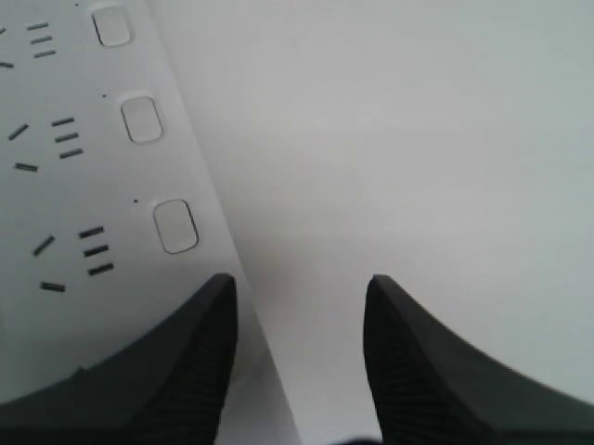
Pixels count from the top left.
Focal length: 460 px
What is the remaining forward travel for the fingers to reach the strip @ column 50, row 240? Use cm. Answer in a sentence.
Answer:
Projected onto the approach axis, the distance from the fingertips to the strip @ column 50, row 240 comes to 2.5 cm.
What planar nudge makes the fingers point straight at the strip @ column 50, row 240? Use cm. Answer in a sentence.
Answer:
To line the gripper up with the strip @ column 50, row 240, it should move 7.5 cm left and 1.5 cm up.
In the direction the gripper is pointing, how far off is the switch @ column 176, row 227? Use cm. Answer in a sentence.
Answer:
The remaining forward travel before the fingers are even with the switch @ column 176, row 227 is 3.3 cm.
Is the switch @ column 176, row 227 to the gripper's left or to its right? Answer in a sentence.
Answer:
In the photo, the switch @ column 176, row 227 is found to the left of the gripper.
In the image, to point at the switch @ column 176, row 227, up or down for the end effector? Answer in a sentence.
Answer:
In my own camera frame, to point at the switch @ column 176, row 227 I have to go up.
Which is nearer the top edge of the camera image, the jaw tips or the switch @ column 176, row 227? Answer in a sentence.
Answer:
The switch @ column 176, row 227 is closer to the top edge than the jaw tips.
